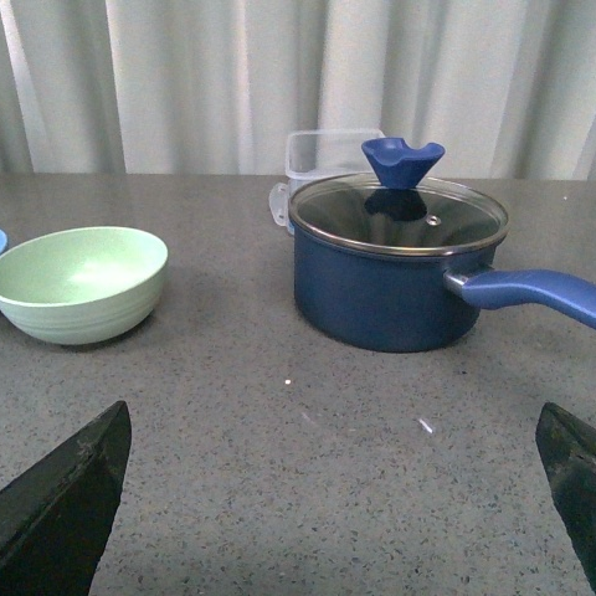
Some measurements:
Going from the dark blue pot at pixel (389, 292) to the long blue handle at pixel (582, 311), what are the camera-frame left/right, up/down and forward/back distances?
Options: left by 87 millimeters, down by 12 millimeters, back by 81 millimeters | right by 87 millimeters, down by 12 millimeters, back by 81 millimeters
=> right by 87 millimeters, down by 12 millimeters, back by 81 millimeters
The blue knob at pixel (401, 160) is the target. Which way does the long blue handle at pixel (582, 311) have to move in the image to reach it, right or left?
Options: left | right
=> left
For the blue knob at pixel (401, 160) to reach the long blue handle at pixel (582, 311), which depth direction relative to the camera is needed: farther or closer?
Options: closer | farther
=> closer
Which way, up or down in the image, would the blue knob at pixel (401, 160) have to slide to end up at the dark blue pot at pixel (389, 292)?
Options: down | up
=> down
